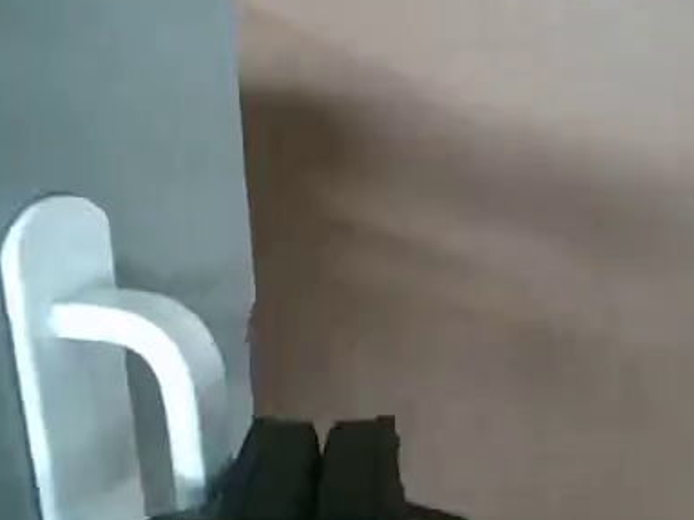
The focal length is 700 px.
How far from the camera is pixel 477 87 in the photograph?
356 millimetres

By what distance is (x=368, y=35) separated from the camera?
1.206ft

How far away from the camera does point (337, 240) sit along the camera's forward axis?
1.325ft

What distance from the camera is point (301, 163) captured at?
0.399 m

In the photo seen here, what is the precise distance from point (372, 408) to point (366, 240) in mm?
104

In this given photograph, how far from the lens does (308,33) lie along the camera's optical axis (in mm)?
378

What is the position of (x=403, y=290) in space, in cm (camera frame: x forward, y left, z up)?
(39.9, -3.2, -1.7)

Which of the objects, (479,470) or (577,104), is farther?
(479,470)

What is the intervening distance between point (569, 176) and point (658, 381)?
0.118m

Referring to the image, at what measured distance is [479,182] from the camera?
14.50 inches

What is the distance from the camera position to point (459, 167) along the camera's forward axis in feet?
1.214

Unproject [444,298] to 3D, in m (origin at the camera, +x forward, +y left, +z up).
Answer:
(0.391, -0.055, -0.021)

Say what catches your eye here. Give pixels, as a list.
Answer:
- white handle (162, 330)

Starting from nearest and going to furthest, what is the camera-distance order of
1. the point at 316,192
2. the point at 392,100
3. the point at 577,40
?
the point at 577,40 < the point at 392,100 < the point at 316,192

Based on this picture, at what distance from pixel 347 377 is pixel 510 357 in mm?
99

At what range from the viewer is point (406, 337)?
406mm

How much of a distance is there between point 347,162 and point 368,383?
0.132m

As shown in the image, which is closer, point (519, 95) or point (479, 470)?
point (519, 95)
